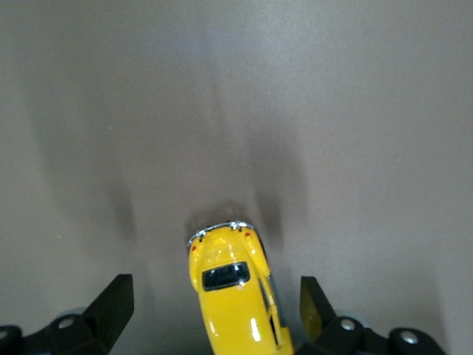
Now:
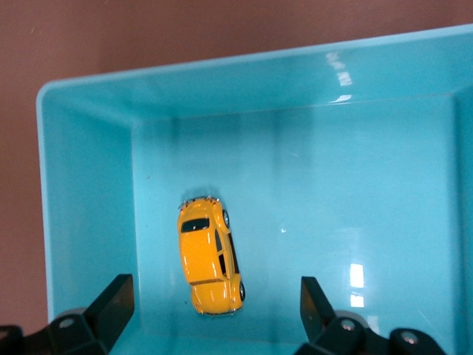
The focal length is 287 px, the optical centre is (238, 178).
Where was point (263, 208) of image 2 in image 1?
out of view
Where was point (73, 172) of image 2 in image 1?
out of view
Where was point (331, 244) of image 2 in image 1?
out of view
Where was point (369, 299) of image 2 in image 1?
out of view
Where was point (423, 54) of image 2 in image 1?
out of view
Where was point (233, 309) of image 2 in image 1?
out of view
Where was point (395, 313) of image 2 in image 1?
out of view
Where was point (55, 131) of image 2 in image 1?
out of view
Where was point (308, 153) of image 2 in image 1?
out of view
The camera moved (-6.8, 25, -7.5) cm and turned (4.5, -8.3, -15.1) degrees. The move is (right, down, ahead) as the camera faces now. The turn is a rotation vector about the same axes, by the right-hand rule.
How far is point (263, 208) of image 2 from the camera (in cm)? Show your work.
In image 1: out of view, so can't triangulate
Depth by eye ≈ 25.6 cm
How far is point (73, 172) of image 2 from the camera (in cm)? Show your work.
In image 1: out of view, so can't triangulate
Depth by eye ≈ 21.5 cm
